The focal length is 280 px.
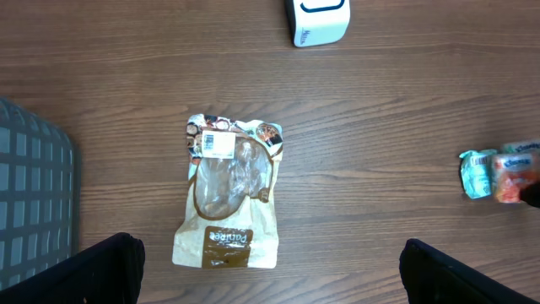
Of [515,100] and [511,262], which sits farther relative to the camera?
[515,100]

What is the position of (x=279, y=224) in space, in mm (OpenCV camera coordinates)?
(12, 113, 433)

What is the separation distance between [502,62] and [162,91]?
0.61 metres

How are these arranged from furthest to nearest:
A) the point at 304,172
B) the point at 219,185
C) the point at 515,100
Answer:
the point at 515,100, the point at 304,172, the point at 219,185

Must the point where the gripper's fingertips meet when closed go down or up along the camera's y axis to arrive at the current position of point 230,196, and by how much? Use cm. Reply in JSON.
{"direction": "down", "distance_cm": 3.3}

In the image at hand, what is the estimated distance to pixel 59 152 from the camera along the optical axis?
360 millimetres

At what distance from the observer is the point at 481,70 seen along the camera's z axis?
1.638 feet

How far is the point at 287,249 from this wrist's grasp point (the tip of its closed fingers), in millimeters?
354

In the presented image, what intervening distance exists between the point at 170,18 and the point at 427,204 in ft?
1.76

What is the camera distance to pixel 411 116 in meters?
0.48

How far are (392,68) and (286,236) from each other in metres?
0.34

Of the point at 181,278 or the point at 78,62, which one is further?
the point at 78,62

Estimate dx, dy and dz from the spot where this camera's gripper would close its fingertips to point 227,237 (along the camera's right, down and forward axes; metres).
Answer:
(-0.063, 0.088, 0.299)

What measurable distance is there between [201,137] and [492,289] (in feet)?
1.26

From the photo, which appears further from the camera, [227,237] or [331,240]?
[331,240]

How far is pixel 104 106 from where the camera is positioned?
17.16 inches

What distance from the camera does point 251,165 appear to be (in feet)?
1.40

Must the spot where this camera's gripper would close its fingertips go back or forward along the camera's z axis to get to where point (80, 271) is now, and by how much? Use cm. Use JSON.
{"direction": "back", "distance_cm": 2.7}

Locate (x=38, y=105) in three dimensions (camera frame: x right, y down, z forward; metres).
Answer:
(-0.369, -0.075, 0.428)

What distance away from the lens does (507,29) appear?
516mm

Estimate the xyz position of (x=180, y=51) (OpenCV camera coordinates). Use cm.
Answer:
(-15.3, -17.0, 45.9)

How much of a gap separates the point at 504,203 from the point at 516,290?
0.14 meters

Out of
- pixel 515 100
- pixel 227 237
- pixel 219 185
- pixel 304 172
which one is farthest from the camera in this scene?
pixel 515 100

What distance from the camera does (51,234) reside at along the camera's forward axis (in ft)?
1.11

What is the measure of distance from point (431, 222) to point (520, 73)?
33.2 centimetres

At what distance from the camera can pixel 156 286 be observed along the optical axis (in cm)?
40.6

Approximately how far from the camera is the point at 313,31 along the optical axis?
43.7 cm
